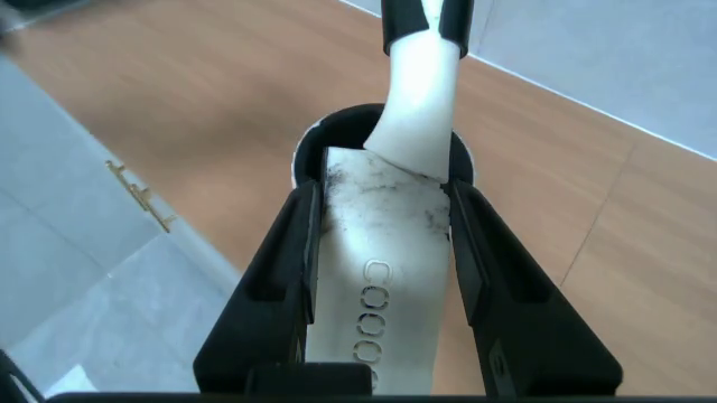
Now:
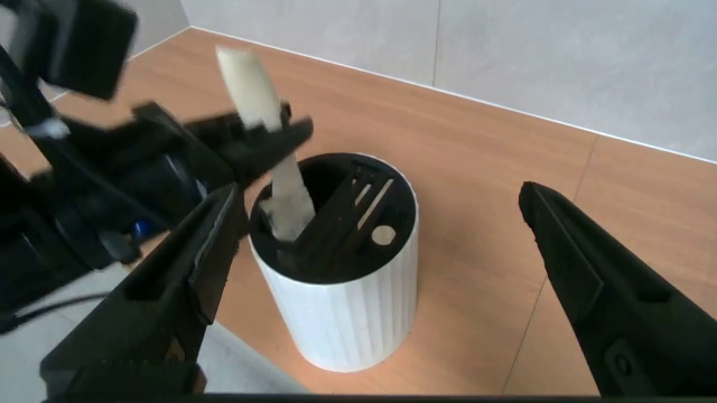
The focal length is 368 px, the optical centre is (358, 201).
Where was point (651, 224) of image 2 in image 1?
[684, 231]
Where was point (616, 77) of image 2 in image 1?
[682, 73]
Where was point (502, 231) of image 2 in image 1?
[532, 215]
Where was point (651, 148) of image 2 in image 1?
[696, 154]
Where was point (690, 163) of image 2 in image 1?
out of view
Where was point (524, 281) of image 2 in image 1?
[548, 268]
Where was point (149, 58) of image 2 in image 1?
out of view
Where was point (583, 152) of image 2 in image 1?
[624, 148]
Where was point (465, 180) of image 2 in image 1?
[500, 158]
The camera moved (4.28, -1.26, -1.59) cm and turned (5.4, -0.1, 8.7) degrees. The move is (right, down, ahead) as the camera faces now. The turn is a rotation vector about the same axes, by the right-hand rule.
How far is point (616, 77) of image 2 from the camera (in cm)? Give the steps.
Match in image 1: (682, 73)
Lens distortion: small
Without the rotation = (682, 73) rotated by (-5.4, 0.1, -8.7) degrees = (653, 65)
Disparity in x = 653 − 616 = 37 px
Pixels from centre = 653 − 358 = 295 px
Depth = (focal length × move right − pixels from centre × move ahead) / disparity = (368 × 4.28 − 295 × (-1.59)) / 37 = (1575.04 − (-469.05)) / 37 = 2044.09 / 37 = 55.2 cm
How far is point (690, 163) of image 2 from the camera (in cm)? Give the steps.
Match in image 1: out of view, so can't triangulate
Depth ≈ 59.2 cm
